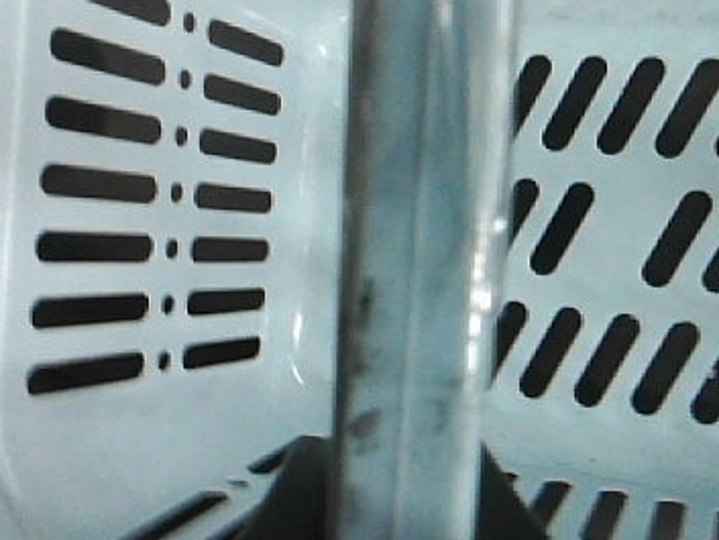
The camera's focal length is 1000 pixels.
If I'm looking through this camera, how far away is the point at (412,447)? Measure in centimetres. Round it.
9
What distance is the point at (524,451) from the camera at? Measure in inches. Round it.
12
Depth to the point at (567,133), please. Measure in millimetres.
314
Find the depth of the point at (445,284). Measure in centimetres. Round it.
9
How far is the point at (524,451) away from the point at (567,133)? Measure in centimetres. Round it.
10
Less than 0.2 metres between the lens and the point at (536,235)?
Nope.
